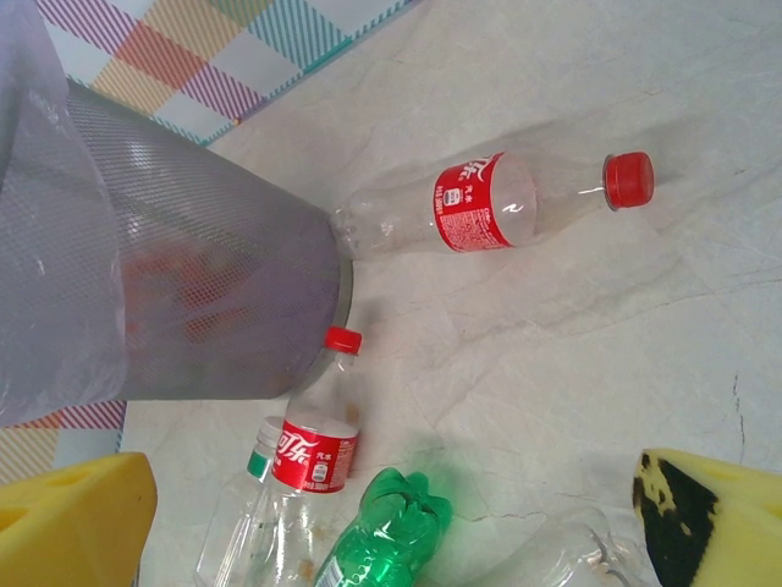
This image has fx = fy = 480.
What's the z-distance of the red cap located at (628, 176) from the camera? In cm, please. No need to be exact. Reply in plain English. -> About 26cm from the camera.
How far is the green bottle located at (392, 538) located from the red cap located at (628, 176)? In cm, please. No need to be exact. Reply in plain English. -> 26cm or so.
